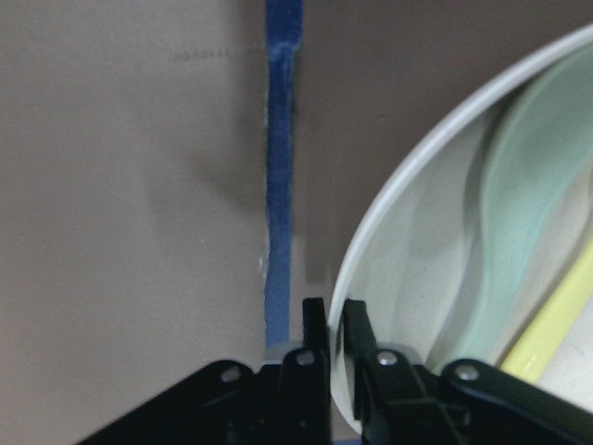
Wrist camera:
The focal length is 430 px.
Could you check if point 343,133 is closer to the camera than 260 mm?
yep

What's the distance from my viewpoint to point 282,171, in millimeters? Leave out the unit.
142

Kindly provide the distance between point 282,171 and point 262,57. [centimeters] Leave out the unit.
3.6

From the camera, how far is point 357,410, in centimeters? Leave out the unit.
12.6

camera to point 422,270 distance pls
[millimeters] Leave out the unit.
169

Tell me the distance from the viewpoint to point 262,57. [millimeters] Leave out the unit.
122

